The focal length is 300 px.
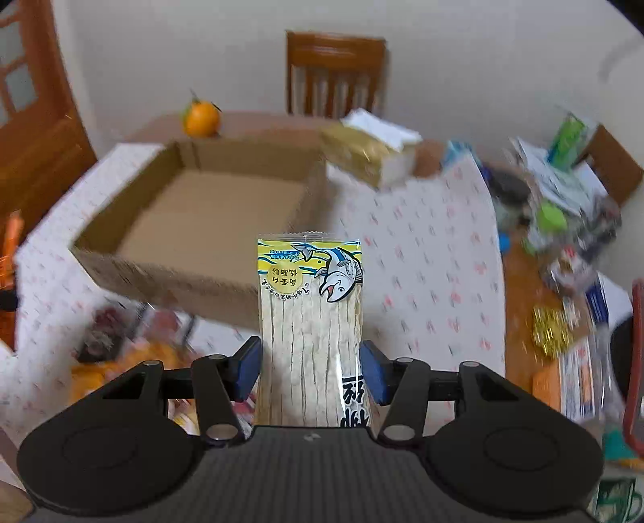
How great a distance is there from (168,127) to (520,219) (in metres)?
0.760

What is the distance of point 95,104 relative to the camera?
136.4cm

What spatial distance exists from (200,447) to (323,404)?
0.090 meters

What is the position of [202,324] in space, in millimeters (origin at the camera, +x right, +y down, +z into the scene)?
(-116, 52, 302)

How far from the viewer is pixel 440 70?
0.900 m

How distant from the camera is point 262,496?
0.128 ft

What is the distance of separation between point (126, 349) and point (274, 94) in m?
1.280

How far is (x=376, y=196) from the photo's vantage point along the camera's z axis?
432 mm

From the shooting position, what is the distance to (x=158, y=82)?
47.33 inches

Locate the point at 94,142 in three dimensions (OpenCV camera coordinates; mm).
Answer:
(-1580, -973, 1594)

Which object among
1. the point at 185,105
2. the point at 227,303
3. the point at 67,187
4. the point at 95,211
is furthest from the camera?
the point at 185,105

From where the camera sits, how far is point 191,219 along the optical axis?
1.246 feet

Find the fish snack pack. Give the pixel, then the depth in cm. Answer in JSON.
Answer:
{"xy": [310, 322], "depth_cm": 14.6}

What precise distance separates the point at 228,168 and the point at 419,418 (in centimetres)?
45.7

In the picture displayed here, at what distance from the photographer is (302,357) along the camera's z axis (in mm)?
141

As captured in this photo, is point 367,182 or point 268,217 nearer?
point 268,217

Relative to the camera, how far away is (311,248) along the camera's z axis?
155mm
